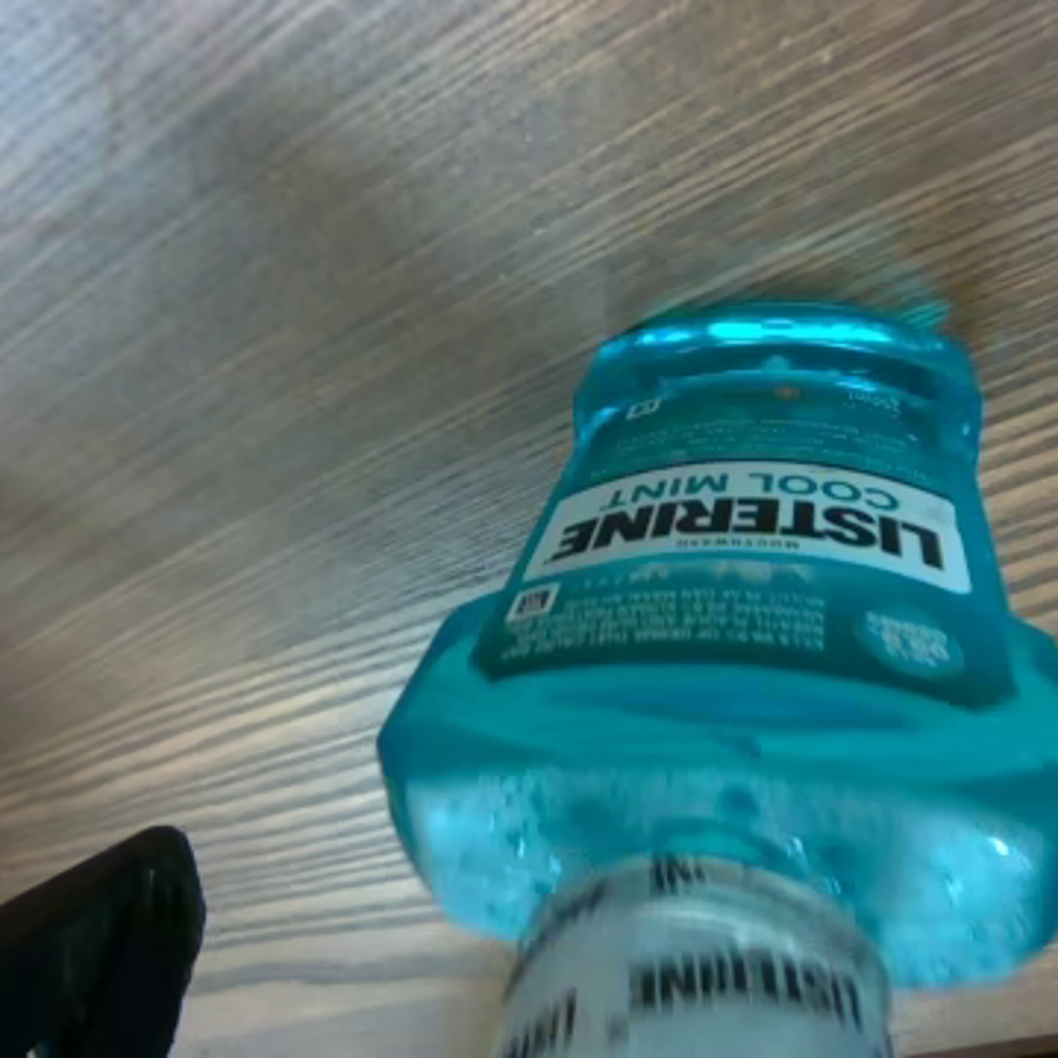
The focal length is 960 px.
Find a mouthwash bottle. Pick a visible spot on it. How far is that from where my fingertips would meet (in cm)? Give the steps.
Where the fingertips would meet: at (656, 876), depth ≈ 9.5 cm
Mouthwash bottle: at (742, 762), depth ≈ 8.5 cm
Ahead = object depth - fingertip depth = 8.5 - 9.5 = -1.0 cm
Right of the fingertips ≈ 0.8 cm
Down from the fingertips ≈ -1.4 cm
Distance = sqrt(ahead^2 + right^2 + down^2) = sqrt((-1.0)^2 + 0.8^2 + (-1.4)^2) = 1.9 cm
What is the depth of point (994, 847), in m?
0.085
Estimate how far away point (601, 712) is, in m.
0.089
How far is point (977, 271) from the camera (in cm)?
18.9
